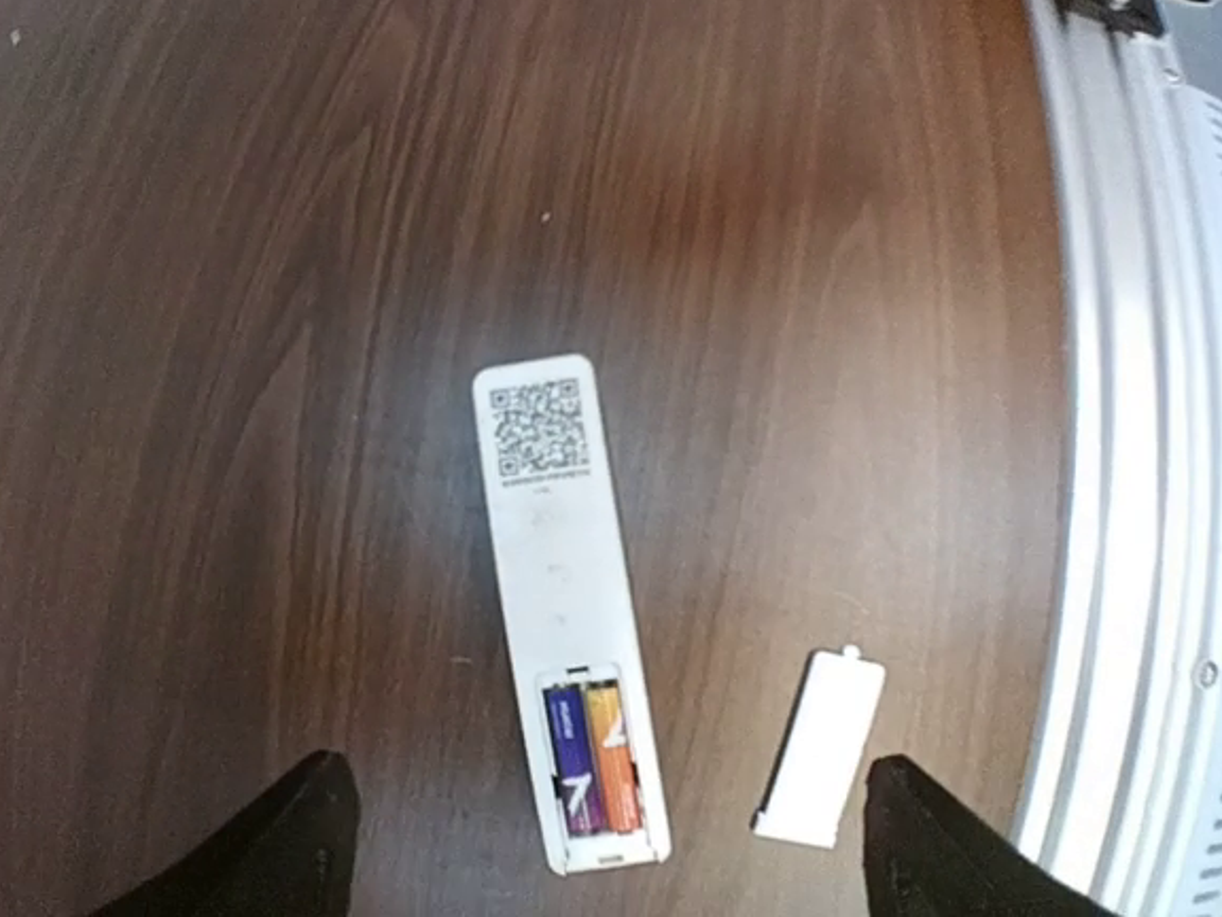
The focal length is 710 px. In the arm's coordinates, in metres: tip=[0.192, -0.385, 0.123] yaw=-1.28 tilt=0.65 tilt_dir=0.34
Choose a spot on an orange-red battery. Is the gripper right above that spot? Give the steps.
Orange-red battery: pixel (605, 699)
Spot straight below the gripper: (619, 701)
Error right in the picture ~ -0.004 m
Error up in the picture ~ 0.000 m
Picture right, in the arm's axes = (cos(yaw), sin(yaw)) = (cos(-1.28), sin(-1.28)) = (0.287, -0.958)
Picture up, in the arm's axes = (-sin(yaw), cos(yaw)) = (0.958, 0.287)
Move = error right * picture right + error up * picture up = -0.004 * (0.287, -0.958) + 0.000 * (0.958, 0.287) = (-0.001, 0.004) m
Goal = tip + move = (0.192, -0.385) + (-0.001, 0.004) = (0.191, -0.381) m
Distance to move = sqrt((-0.001)**2 + 0.004**2) = 0.004 m
Lined up (within 0.02 m)? 0.004 < 0.02, so yes
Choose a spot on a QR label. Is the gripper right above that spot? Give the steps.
QR label: pixel (537, 417)
Spot straight below the gripper: (619, 701)
Error right in the picture ~ -0.024 m
Error up in the picture ~ 0.078 m
Picture right, in the arm's axes = (cos(yaw), sin(yaw)) = (cos(-1.28), sin(-1.28)) = (0.287, -0.958)
Picture up, in the arm's axes = (-sin(yaw), cos(yaw)) = (0.958, 0.287)
Move = error right * picture right + error up * picture up = -0.024 * (0.287, -0.958) + 0.078 * (0.958, 0.287) = (0.068, 0.045) m
Goal = tip + move = (0.192, -0.385) + (0.068, 0.045) = (0.260, -0.340) m
Distance to move = sqrt(0.068**2 + 0.045**2) = 0.082 m
Lined up (within 0.02 m)? 0.082 >= 0.02, so no
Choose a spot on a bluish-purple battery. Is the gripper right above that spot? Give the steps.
Bluish-purple battery: pixel (580, 790)
Spot straight below the gripper: (619, 701)
Error right in the picture ~ -0.011 m
Error up in the picture ~ -0.027 m
Picture right, in the arm's axes = (cos(yaw), sin(yaw)) = (cos(-1.28), sin(-1.28)) = (0.287, -0.958)
Picture up, in the arm's axes = (-sin(yaw), cos(yaw)) = (0.958, 0.287)
Move = error right * picture right + error up * picture up = -0.011 * (0.287, -0.958) + (-0.027) * (0.958, 0.287) = (-0.029, 0.003) m
Goal = tip + move = (0.192, -0.385) + (-0.029, 0.003) = (0.163, -0.382) m
Distance to move = sqrt((-0.029)**2 + 0.003**2) = 0.029 m
Lined up (within 0.02 m)? 0.029 >= 0.02, so no
